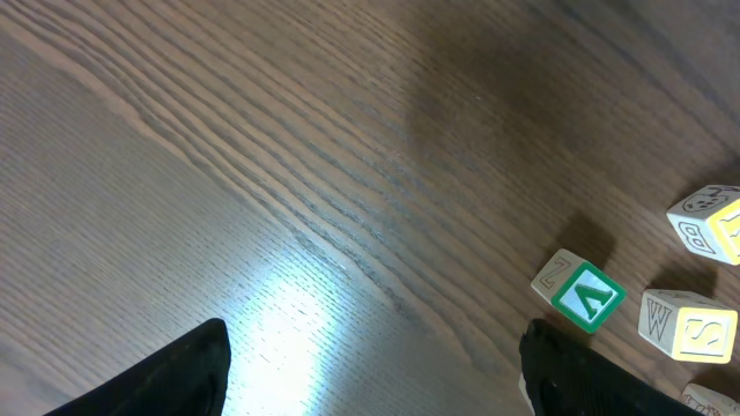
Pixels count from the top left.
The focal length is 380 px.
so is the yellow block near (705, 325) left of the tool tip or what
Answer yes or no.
No
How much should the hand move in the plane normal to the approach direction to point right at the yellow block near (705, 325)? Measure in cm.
Right: 17.8cm / down: 7.1cm
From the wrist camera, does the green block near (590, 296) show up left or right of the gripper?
Right
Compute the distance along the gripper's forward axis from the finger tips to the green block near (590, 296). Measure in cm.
8.9cm
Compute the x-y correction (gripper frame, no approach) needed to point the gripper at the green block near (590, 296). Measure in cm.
Right: 11.8cm / down: 5.8cm
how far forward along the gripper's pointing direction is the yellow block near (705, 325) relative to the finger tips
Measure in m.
0.081m
